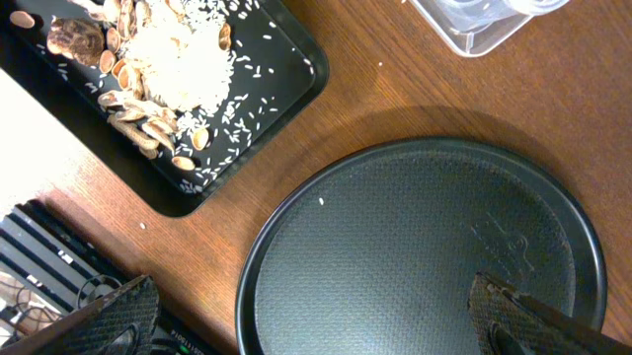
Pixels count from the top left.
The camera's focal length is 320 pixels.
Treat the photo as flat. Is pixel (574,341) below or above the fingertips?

Pixel (574,341) appears below the fingertips in the photo.

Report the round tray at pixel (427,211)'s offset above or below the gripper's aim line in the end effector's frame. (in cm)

Move 9.4 centimeters down.

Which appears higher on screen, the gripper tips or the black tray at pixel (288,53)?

The black tray at pixel (288,53) is higher in the frame.

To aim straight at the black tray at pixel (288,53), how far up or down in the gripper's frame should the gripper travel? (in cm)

Jog 4.7 centimeters up.

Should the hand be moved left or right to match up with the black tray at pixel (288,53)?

Going by the photo, left.

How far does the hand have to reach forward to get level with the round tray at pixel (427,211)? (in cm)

Approx. 19.6 centimeters.

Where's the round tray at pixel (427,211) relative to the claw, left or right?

Right, as far as I can tell.

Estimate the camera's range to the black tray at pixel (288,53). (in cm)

Estimated at 28.0 centimeters.

